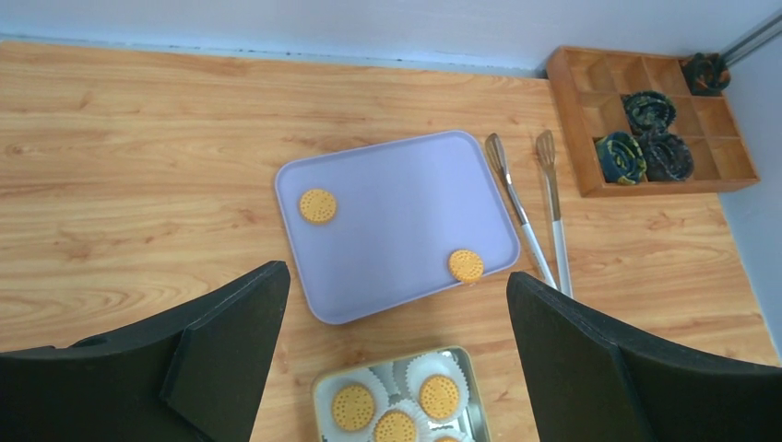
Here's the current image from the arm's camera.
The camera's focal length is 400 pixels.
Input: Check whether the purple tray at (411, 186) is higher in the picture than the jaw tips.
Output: Yes
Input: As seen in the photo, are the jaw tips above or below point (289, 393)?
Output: Above
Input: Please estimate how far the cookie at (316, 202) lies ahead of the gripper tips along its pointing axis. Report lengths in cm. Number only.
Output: 27.2
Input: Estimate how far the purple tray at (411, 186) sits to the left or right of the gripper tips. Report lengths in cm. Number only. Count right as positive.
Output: +1.4
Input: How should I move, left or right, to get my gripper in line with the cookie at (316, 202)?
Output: left
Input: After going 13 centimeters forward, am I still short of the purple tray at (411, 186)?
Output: Yes
